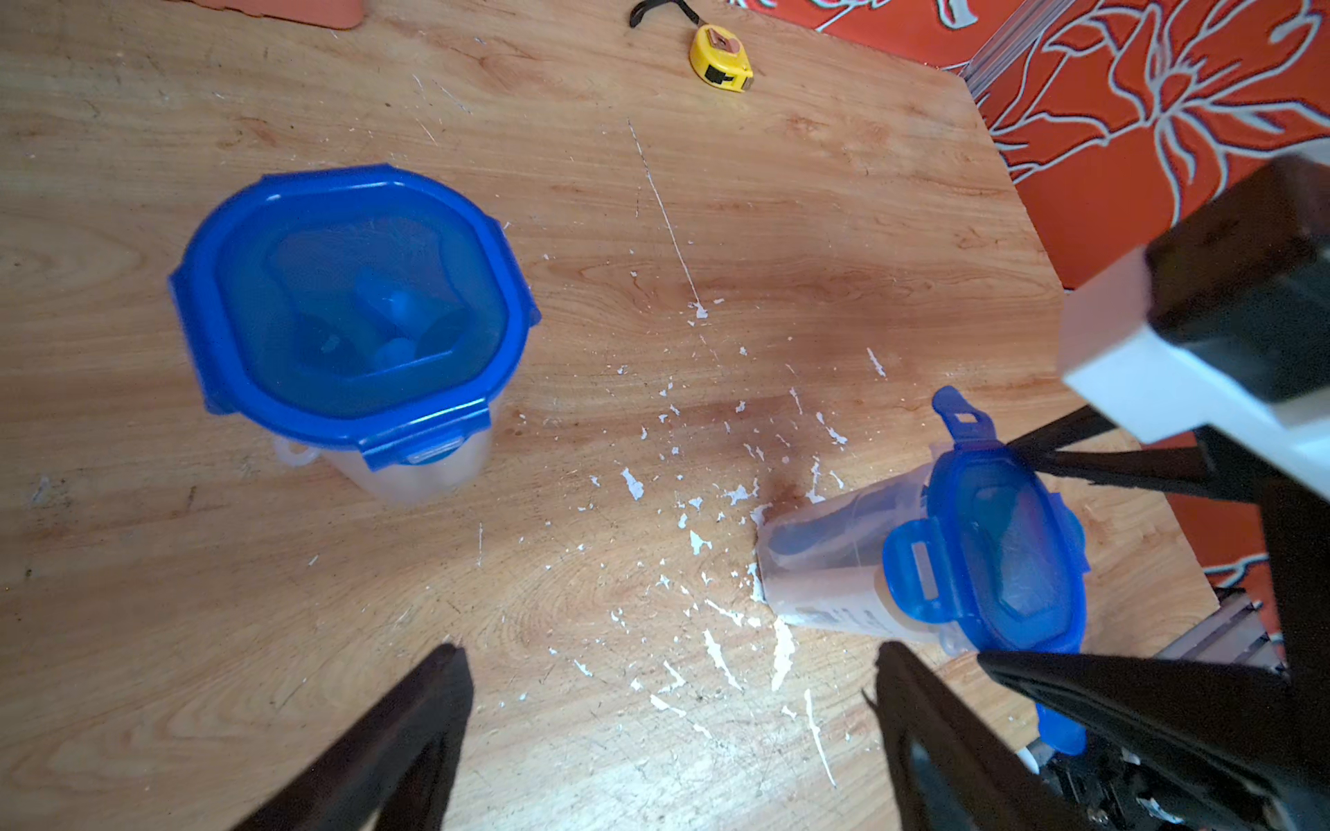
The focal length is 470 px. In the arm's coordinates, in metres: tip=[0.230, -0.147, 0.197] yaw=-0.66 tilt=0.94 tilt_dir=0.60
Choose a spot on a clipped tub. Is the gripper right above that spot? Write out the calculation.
Clipped tub: pixel (346, 309)
Going straight down, the gripper lands at: (542, 635)
Offset right in the image ≈ -0.083 m
Offset up in the image ≈ 0.082 m
Image right, in the arm's axes = (cos(yaw), sin(yaw)) = (cos(-0.66), sin(-0.66)) = (0.790, -0.613)
Image up, in the arm's axes = (-sin(yaw), cos(yaw)) = (0.613, 0.790)
Move = offset right · image right + offset up · image up = -0.083 · (0.790, -0.613) + 0.082 · (0.613, 0.790) = (-0.015, 0.116) m
Target = tip + move = (0.230, -0.147) + (-0.015, 0.116) = (0.215, -0.031) m
Length of the move = √((-0.015)² + 0.116²) = 0.117 m
Lined up (within 0.02 m)? 0.117 ≥ 0.02, so no
